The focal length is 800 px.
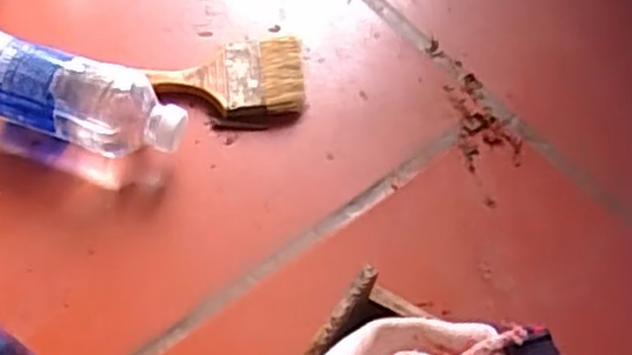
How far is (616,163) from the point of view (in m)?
0.615

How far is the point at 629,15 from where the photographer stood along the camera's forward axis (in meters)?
0.694

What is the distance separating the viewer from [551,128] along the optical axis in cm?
62.8

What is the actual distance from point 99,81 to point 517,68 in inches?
12.87

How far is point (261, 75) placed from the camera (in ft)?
2.010

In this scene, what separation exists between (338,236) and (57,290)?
0.642 feet

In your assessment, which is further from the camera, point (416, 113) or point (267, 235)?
point (416, 113)

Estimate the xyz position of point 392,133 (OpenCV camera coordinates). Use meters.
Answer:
(0.056, -0.033, 0.615)

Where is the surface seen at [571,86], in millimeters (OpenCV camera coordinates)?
(197, -71, 650)

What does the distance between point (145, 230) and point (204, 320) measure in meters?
0.079

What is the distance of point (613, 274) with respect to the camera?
0.572 meters

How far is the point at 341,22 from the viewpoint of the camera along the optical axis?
0.672 metres

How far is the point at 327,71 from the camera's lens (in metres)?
0.645

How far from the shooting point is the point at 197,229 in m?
0.556

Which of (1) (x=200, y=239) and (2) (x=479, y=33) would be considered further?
(2) (x=479, y=33)

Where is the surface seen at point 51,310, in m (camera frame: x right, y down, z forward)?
(-0.174, 0.088, 0.512)

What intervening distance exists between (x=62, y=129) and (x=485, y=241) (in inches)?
12.23

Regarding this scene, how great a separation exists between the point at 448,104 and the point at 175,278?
25.2cm

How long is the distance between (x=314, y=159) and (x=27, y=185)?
0.688 feet

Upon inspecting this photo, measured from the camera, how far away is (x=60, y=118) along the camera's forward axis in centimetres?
55.0
